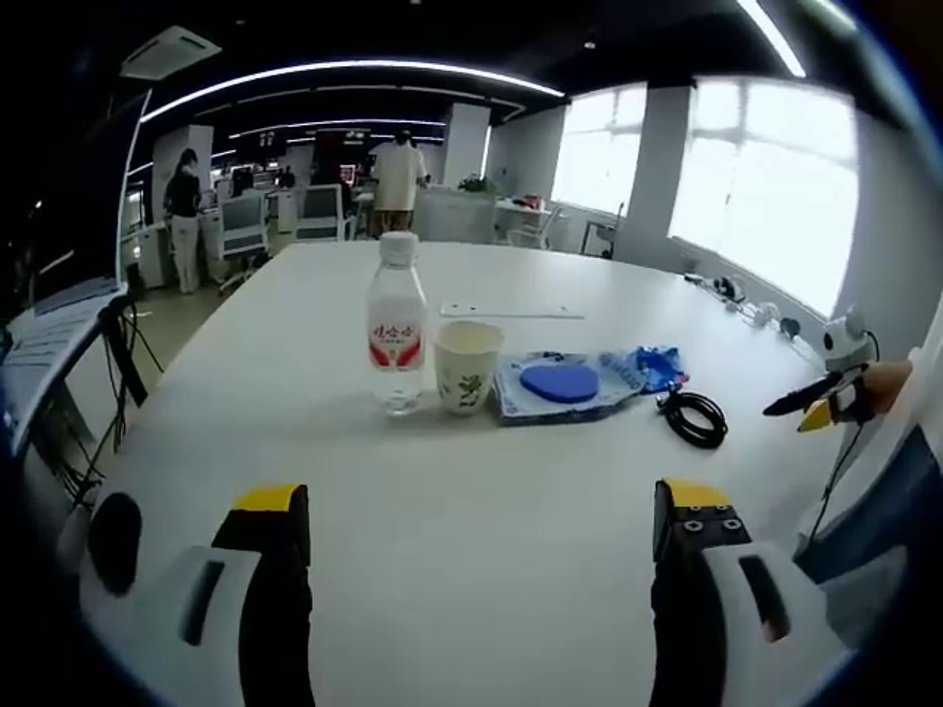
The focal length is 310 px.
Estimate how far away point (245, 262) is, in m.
2.397
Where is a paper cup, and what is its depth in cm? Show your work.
Location: (466, 342)
Endpoints: (451, 412), (474, 322)
Size in pixels = √((474 − 451)² + (412 − 322)²) = 93 px
True size ≈ 9.7 cm
Distance = focal length × true size / size in pixels = 310 × 9.7 / 93 = 32.3 cm
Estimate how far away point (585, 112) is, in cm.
321.4
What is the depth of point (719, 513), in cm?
6.5
